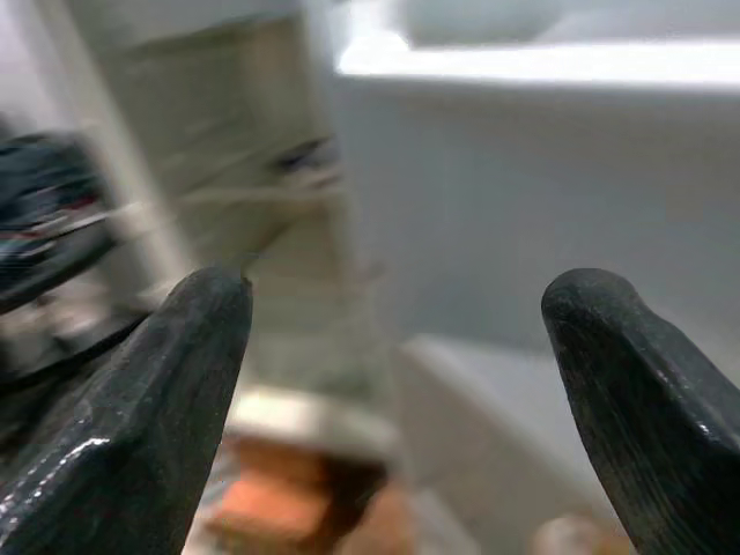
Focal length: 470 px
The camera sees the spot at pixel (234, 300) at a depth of 8.8 cm.
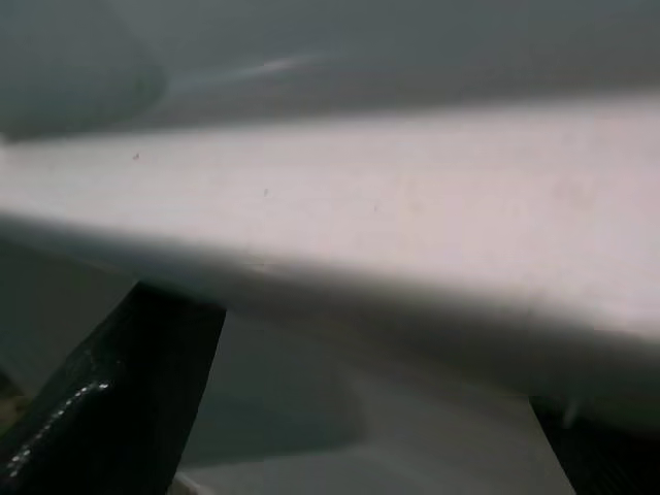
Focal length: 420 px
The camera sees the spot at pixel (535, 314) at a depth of 7.2 cm.
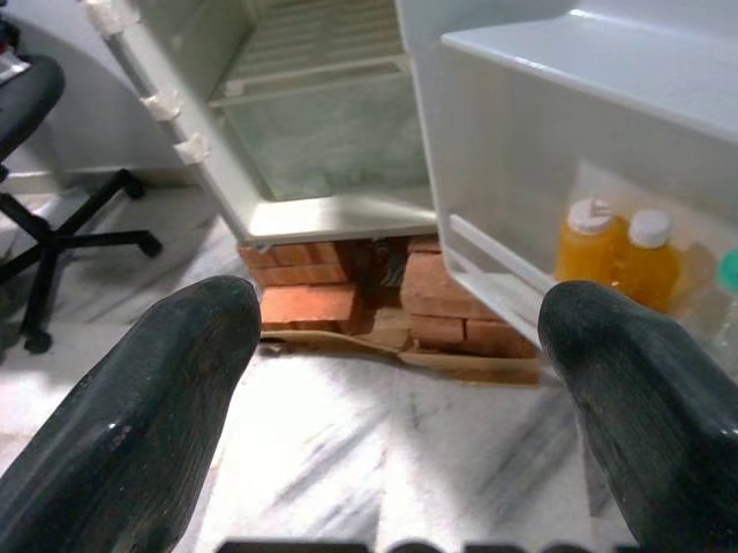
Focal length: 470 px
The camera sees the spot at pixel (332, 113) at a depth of 73.7 cm.
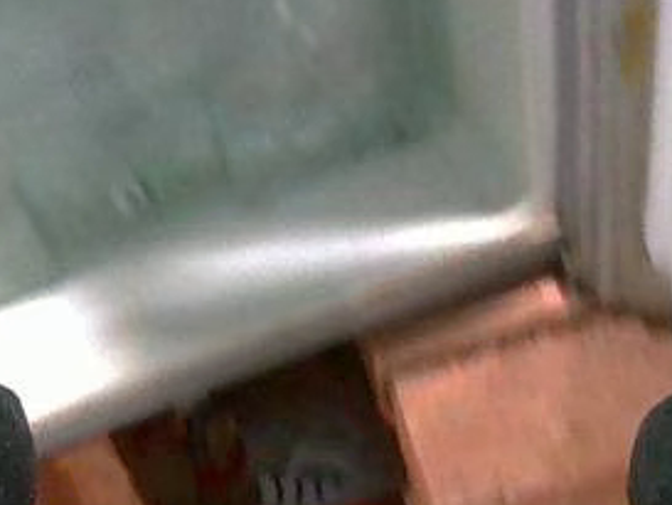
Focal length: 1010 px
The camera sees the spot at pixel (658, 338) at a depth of 51.1 cm.
